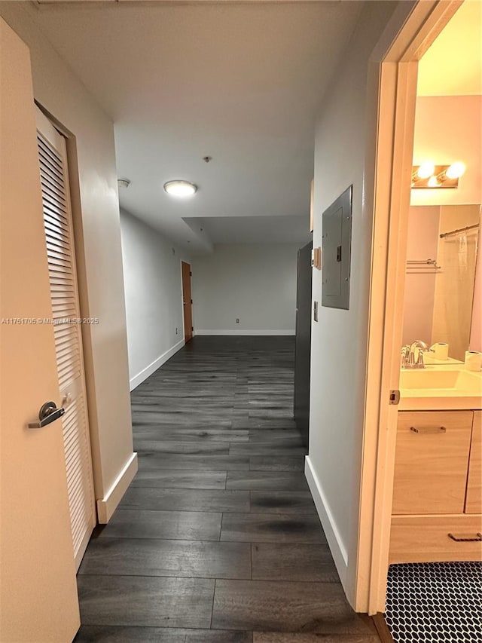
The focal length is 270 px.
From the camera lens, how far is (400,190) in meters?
0.90

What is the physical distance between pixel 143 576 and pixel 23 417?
1049mm

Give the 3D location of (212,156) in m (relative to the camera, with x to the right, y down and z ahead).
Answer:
(-0.22, -1.25, 2.03)

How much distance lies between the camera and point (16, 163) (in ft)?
2.58

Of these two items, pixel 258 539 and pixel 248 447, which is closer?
pixel 258 539

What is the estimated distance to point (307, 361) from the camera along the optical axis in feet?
7.50

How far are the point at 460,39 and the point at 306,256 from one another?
4.56 ft

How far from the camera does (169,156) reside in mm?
2020

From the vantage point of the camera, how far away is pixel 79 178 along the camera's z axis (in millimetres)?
1328

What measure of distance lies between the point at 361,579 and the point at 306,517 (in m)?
0.53

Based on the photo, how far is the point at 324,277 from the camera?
1544mm

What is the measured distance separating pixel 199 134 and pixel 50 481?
6.53 feet

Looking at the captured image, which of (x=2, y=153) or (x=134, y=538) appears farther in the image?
(x=134, y=538)

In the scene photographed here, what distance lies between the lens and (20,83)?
2.67 ft

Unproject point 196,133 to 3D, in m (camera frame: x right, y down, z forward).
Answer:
(-0.29, -1.22, 1.74)

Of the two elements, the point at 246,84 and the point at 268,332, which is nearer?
the point at 246,84

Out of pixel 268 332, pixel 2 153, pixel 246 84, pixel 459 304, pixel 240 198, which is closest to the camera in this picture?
pixel 2 153

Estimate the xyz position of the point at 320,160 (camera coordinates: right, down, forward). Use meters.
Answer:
(0.47, -0.96, 1.59)

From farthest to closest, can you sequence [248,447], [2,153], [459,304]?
[248,447], [459,304], [2,153]

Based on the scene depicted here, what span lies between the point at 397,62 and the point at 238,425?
105 inches

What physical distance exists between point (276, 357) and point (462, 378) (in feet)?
12.7

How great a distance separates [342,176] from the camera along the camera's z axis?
1238 mm

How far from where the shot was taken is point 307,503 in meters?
1.71
